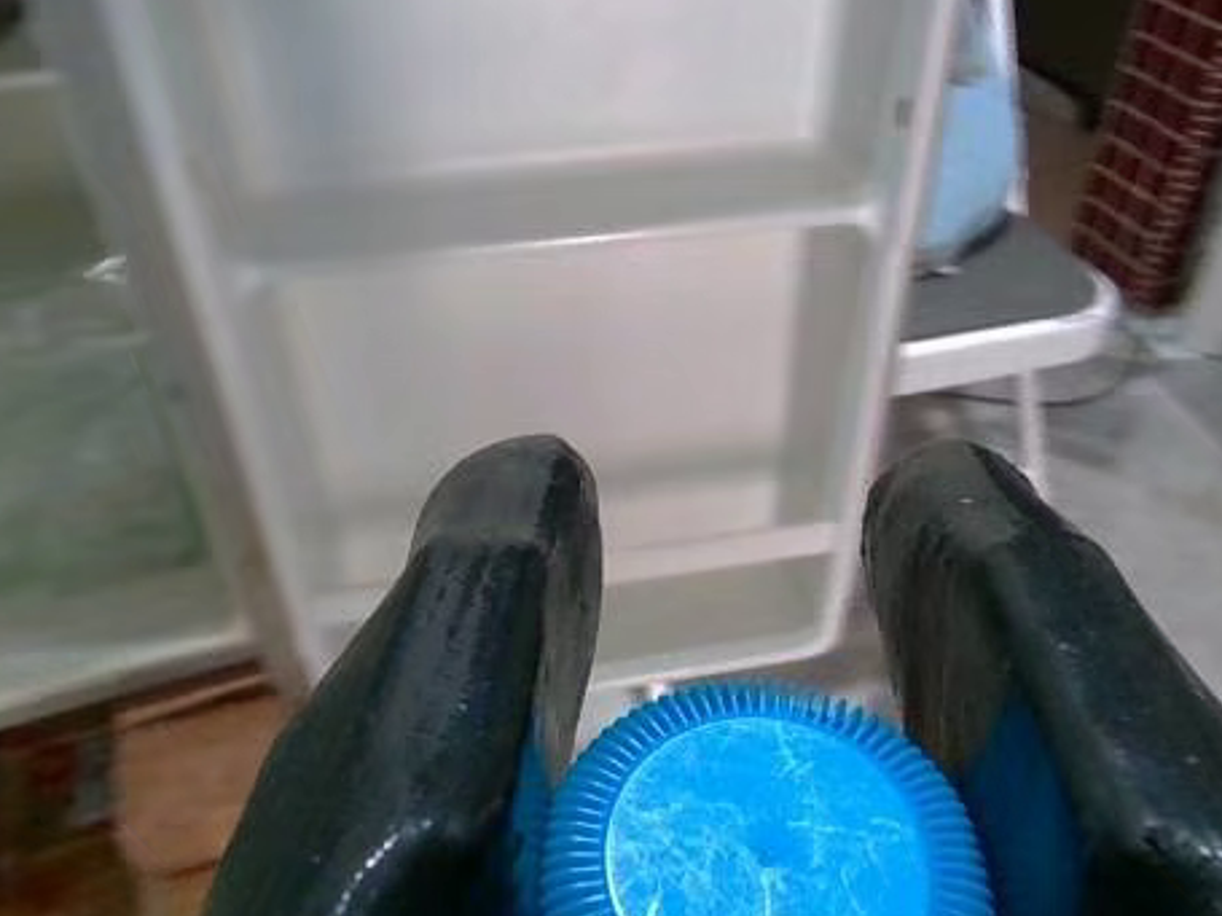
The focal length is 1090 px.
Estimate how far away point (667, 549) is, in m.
0.74
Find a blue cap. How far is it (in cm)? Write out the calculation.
Pixel: (766, 852)
Opposite edges: (543, 882), (987, 882)
Apparent size = 987 - 543 = 444 px
Actual size ≈ 2.7 cm
Depth = focal length · actual size / apparent size = 1090 · 2.7 / 444 = 6.6 cm
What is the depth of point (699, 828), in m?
0.07
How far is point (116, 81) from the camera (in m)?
0.49
